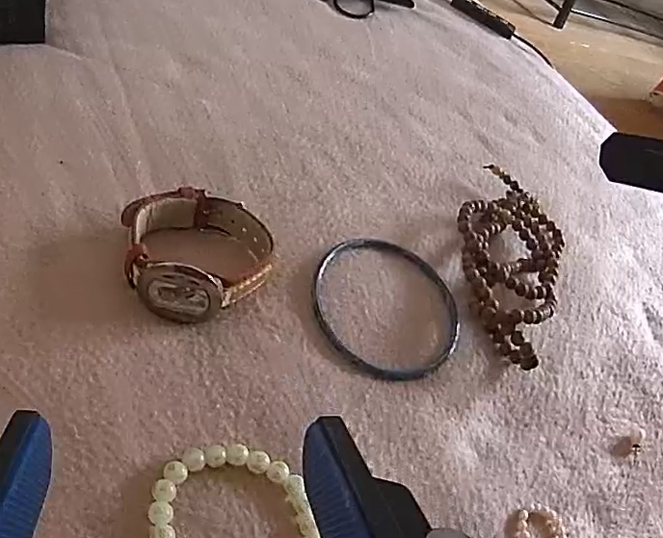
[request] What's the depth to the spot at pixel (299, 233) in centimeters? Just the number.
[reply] 27.3
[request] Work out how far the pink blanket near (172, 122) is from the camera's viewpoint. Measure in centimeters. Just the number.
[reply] 29.7
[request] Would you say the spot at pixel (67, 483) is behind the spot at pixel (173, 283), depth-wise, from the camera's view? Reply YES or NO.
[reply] NO
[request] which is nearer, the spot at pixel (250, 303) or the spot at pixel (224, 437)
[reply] spot at pixel (224, 437)
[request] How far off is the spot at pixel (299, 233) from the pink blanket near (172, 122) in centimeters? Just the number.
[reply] 9.4
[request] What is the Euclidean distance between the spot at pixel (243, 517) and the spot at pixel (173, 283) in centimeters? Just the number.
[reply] 8.8
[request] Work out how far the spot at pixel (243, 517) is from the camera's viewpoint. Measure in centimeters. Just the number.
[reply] 18.2
